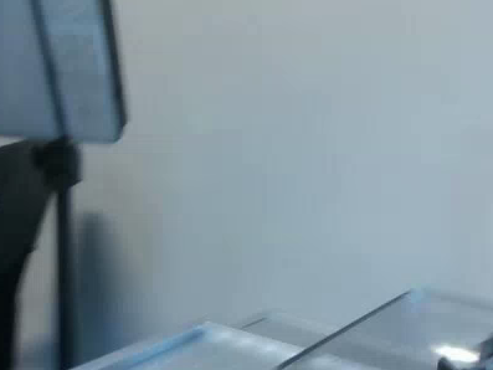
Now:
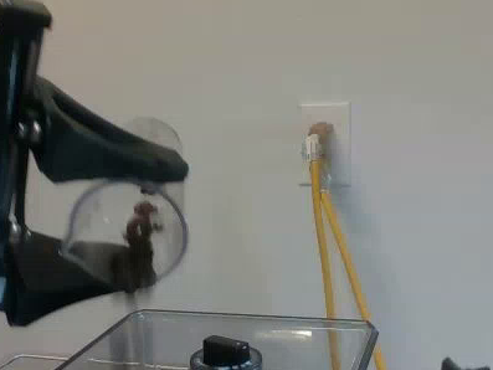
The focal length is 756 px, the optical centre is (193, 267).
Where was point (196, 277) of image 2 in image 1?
[422, 277]
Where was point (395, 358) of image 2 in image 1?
out of view
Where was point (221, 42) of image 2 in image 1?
out of view
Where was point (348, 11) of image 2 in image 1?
out of view
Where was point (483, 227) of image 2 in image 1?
out of view
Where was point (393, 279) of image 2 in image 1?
out of view
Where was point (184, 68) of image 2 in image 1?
[451, 58]
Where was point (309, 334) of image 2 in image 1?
out of view
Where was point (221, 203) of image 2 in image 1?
[465, 203]
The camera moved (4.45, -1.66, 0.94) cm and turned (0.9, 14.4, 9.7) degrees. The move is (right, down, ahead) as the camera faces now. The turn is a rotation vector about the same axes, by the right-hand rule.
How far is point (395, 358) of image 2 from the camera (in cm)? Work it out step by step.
Match in image 1: out of view, so can't triangulate
Depth by eye ~ 114.2 cm
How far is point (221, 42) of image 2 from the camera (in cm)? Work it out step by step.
Match in image 1: out of view, so can't triangulate
Depth by eye ~ 109.3 cm
